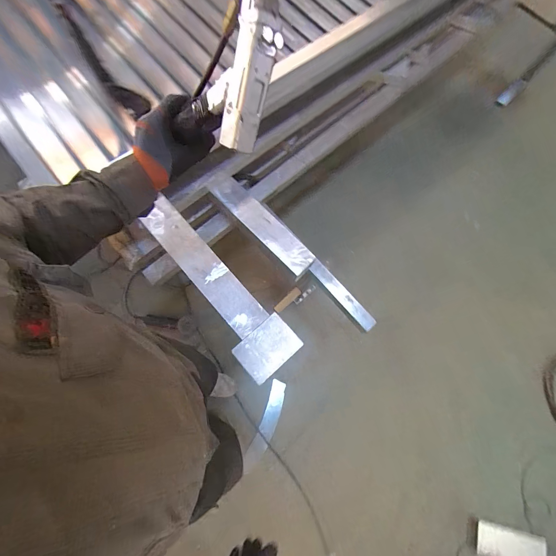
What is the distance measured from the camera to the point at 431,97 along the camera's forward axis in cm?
164.7

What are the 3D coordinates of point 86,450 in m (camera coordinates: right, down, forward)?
(-0.153, 0.138, 0.226)

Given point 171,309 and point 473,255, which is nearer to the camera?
point 171,309

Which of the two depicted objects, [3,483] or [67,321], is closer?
[3,483]

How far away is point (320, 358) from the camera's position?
4.648ft

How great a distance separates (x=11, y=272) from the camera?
23.2 cm

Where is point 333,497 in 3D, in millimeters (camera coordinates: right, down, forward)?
(253, 1005, 1292)

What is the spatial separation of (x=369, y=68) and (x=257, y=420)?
1635 millimetres

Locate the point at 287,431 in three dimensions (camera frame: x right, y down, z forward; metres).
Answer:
(0.043, 0.725, 1.330)

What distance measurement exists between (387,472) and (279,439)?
1.768ft

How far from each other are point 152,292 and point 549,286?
6.761 ft

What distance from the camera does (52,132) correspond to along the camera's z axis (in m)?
0.879

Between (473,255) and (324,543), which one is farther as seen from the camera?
(473,255)

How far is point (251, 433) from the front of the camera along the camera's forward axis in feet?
4.387

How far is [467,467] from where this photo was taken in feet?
4.264

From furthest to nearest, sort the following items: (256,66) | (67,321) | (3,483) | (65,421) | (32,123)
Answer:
(32,123), (256,66), (67,321), (65,421), (3,483)

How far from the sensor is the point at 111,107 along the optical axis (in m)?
0.825

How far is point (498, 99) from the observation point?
1863mm

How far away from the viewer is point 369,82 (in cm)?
121.3

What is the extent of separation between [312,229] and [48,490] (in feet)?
5.341

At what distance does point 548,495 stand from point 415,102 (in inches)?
84.54

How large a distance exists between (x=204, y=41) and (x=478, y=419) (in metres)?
2.021

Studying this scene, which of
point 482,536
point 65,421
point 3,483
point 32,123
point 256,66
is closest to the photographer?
point 3,483
